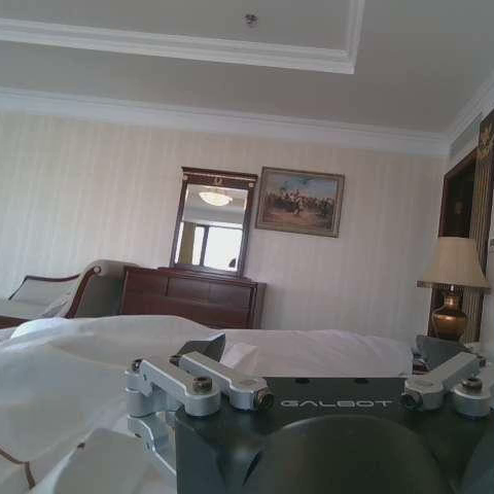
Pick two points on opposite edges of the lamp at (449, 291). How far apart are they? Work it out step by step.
Actual size ≈ 57.2 cm
Endpoints: (434, 325), (474, 240)
Apparent size = √((474 − 434)² + (325 − 240)²) = 94 px
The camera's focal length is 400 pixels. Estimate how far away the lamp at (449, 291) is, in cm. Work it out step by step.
Distance = focal length × actual size / apparent size = 400 × 57.2 / 94 = 243.4 cm
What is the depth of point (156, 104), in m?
3.895
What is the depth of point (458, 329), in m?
2.360
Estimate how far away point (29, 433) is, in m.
0.312
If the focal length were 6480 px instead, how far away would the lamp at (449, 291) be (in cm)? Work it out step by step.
Distance = focal length × actual size / apparent size = 6480 × 57.2 / 94 = 3943.1 cm
